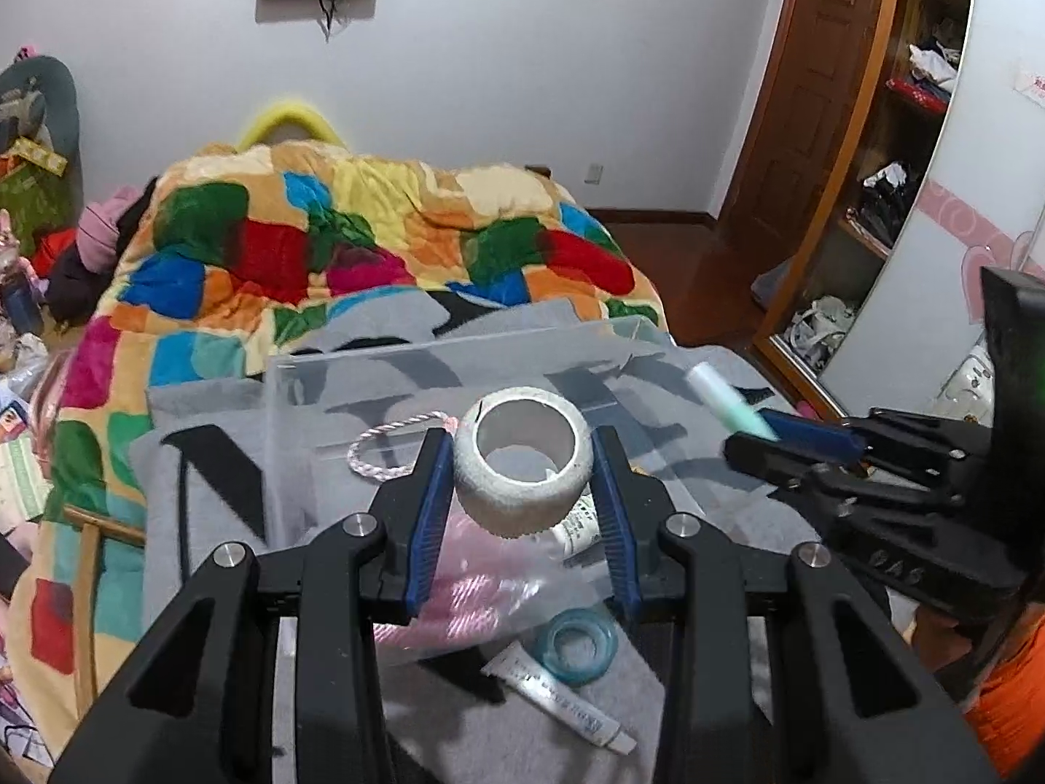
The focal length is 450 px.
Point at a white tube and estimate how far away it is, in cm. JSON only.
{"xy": [513, 664], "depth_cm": 16.8}
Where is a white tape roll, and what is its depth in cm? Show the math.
Pixel: (541, 421)
Opposite edges: (523, 386), (523, 534)
Apparent size = 534 - 386 = 148 px
Real size: about 4.1 cm
Depth = focal length * real size / apparent size = 450 * 4.1 / 148 = 12.5 cm
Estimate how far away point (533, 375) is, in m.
0.315
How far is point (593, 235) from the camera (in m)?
0.850
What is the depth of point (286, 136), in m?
1.316
